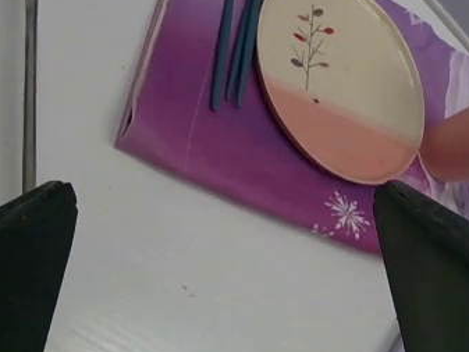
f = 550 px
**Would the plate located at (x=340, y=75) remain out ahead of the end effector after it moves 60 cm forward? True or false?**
false

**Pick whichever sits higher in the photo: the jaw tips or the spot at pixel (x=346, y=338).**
the jaw tips

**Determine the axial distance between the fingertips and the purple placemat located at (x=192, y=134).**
around 160 mm

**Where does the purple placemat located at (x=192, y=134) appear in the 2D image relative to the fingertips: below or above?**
above

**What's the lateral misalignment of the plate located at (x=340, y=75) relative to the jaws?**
right: 93 mm

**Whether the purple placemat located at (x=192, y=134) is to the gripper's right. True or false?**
false

